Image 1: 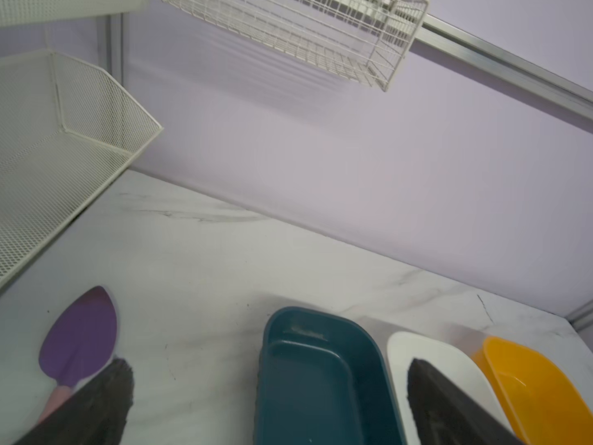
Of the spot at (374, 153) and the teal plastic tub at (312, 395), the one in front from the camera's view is the teal plastic tub at (312, 395).
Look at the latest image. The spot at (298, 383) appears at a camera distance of 369 millimetres.
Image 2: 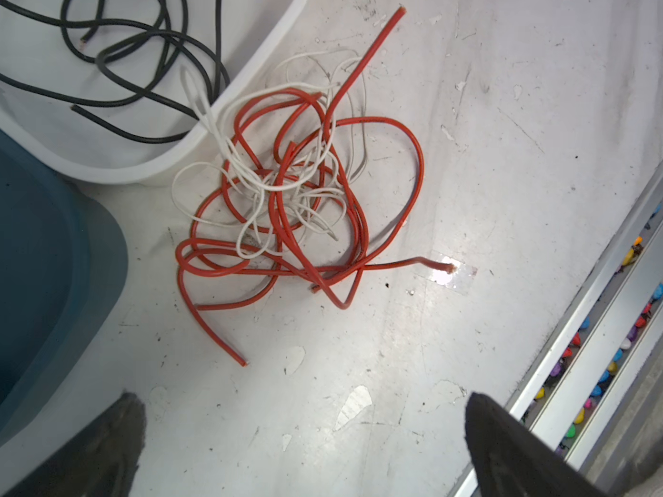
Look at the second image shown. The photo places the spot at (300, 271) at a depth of 198 millimetres.
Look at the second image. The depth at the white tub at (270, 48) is 138 millimetres.
